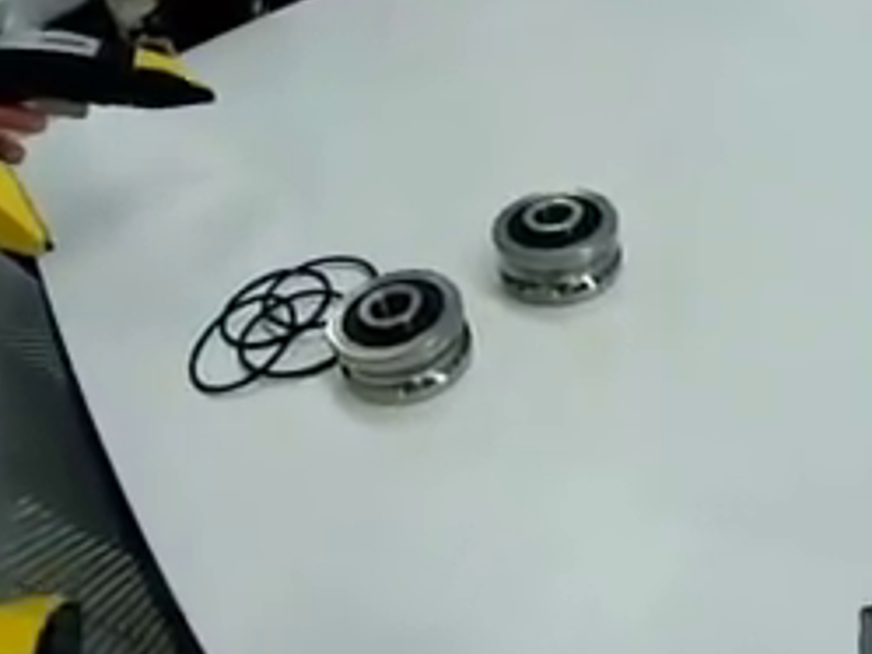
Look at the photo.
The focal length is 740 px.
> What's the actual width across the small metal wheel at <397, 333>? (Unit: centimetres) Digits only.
3.8
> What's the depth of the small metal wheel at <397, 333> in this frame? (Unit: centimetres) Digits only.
20.8
